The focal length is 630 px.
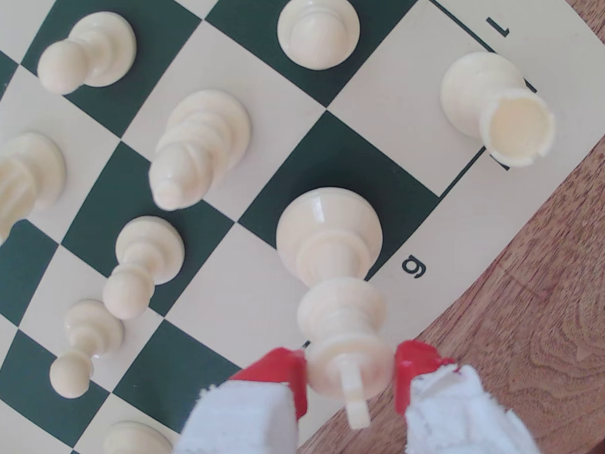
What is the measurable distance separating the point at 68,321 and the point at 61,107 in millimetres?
61

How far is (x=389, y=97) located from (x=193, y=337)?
8.4 centimetres

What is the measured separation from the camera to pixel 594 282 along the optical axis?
16.2 centimetres

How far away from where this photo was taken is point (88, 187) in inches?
6.05

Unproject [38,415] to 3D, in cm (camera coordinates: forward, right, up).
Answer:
(18.7, -9.2, -6.5)

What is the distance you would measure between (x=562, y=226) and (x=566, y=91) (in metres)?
0.037

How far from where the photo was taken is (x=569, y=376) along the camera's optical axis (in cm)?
17.6

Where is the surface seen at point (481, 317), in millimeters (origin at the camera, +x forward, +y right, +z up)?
(167, 49, -25)

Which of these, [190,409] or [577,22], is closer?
[577,22]

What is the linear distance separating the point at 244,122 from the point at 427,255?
0.058 m

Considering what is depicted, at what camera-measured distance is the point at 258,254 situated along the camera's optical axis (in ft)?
0.523

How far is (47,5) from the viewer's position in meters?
0.135

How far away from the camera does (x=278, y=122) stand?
14.6 cm

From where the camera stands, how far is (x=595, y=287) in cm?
16.2

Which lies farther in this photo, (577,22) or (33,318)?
(33,318)

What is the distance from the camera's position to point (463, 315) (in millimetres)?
166

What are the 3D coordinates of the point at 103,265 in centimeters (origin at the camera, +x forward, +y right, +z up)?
(16.3, -5.5, -1.0)

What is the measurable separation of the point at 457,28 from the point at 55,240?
11.9cm

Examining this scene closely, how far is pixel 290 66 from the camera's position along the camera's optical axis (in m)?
0.141

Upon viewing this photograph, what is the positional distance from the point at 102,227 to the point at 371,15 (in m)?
0.087

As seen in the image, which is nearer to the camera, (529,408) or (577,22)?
(577,22)
